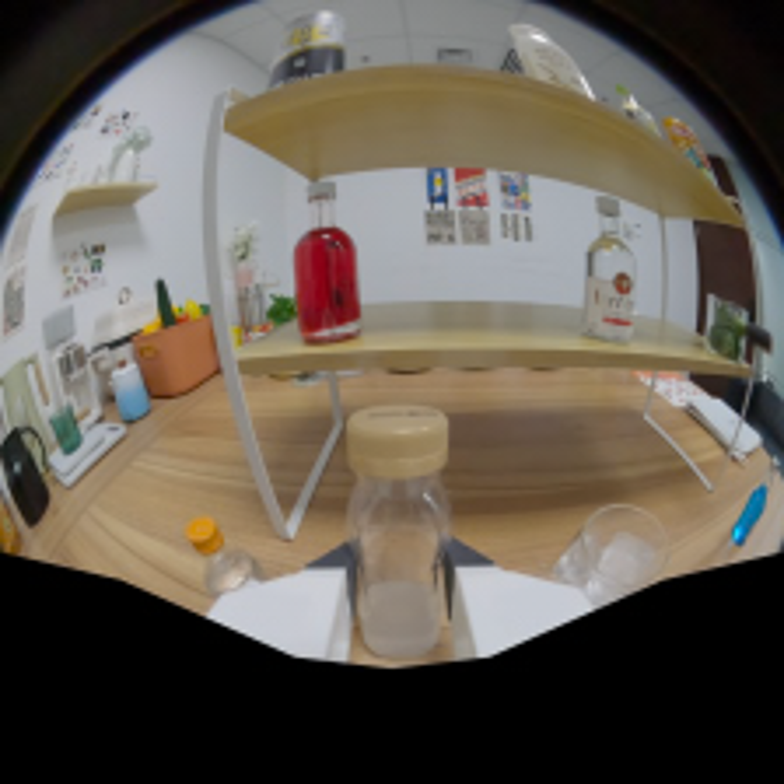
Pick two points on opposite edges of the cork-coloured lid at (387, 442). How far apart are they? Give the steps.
True span ≈ 3.2 cm
Opposite edges: (348, 442), (446, 442)
Span in pixels = 446 - 348 = 98 px
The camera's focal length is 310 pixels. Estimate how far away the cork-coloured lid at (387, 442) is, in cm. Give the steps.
Distance from the camera = focal length * true span / span in pixels = 310 * 3.2 / 98 = 10.1 cm
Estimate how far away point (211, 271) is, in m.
0.14
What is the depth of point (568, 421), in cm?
37.7
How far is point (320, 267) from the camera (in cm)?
15.6
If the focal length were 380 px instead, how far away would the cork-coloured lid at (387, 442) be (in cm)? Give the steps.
Distance from the camera = focal length * true span / span in pixels = 380 * 3.2 / 98 = 12.4 cm
